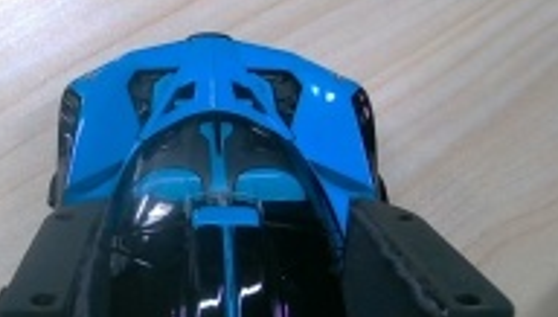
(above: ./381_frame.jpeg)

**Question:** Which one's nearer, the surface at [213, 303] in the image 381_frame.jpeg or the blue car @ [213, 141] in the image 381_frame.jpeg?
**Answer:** the surface at [213, 303] in the image 381_frame.jpeg

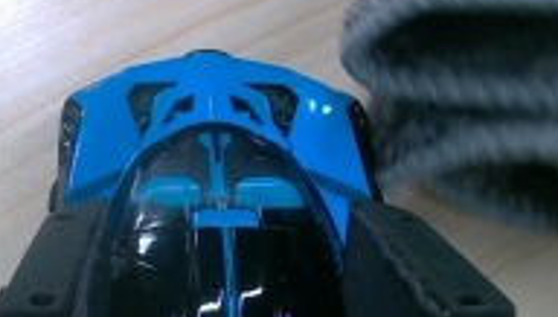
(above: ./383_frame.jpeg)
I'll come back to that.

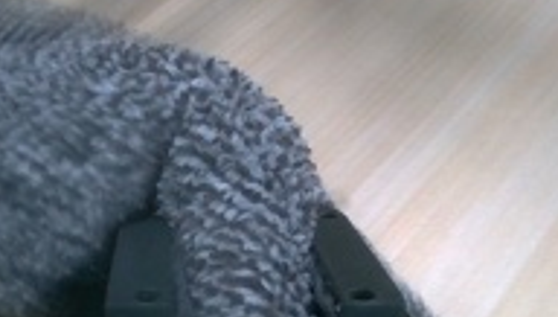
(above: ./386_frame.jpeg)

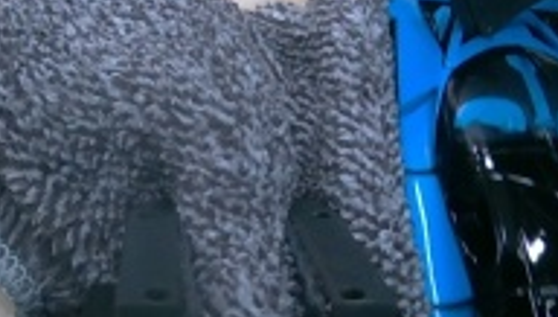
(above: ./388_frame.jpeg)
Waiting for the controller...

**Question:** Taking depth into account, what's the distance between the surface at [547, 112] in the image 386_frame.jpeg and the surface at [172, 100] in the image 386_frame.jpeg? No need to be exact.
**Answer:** About 5 in.

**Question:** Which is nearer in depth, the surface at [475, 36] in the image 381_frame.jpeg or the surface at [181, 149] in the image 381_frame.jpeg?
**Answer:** the surface at [181, 149] in the image 381_frame.jpeg

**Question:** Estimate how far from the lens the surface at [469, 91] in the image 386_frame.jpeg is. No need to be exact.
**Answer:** About 8 in.

